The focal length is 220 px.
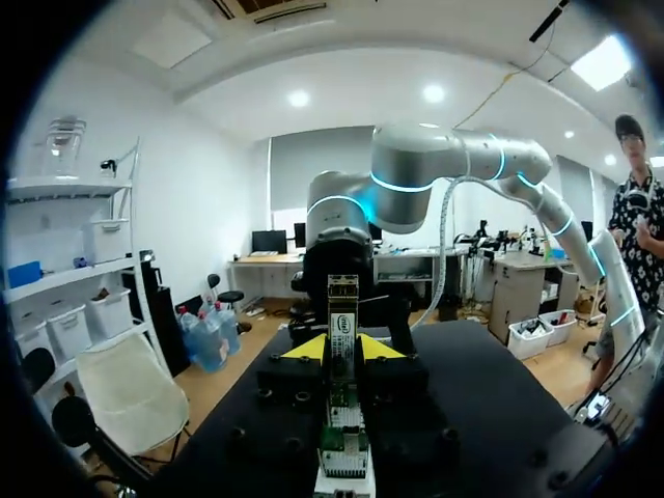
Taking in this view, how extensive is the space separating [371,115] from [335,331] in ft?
10.037

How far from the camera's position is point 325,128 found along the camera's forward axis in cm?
285.3

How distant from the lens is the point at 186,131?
1.670m

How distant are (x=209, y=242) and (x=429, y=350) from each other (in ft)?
8.366

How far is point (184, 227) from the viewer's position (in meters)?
1.852

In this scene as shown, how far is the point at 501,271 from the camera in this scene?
165.0 centimetres

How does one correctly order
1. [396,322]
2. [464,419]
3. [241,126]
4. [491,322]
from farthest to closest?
[241,126] → [491,322] → [464,419] → [396,322]

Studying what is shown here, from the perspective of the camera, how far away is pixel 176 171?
167.0cm

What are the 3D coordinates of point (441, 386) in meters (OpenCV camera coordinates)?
(0.211, 0.282, 0.367)

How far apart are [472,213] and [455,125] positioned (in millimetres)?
1339

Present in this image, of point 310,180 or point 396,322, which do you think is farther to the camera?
point 310,180

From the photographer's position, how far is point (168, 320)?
127.1 cm

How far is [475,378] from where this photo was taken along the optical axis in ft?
1.187

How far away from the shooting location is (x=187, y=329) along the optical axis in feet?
4.628

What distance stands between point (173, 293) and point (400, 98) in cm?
323.3

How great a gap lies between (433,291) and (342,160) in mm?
2174

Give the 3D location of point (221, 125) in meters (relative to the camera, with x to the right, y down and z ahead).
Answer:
(-1.619, -1.727, 2.226)

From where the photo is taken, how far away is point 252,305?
9.889 ft

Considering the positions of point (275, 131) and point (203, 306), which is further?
point (275, 131)

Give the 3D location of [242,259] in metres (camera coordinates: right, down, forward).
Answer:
(-1.325, 0.081, 2.685)

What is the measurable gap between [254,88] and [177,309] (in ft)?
7.524

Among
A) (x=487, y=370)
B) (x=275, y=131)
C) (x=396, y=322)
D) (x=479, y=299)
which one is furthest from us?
(x=275, y=131)

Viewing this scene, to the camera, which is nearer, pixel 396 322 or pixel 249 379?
pixel 396 322
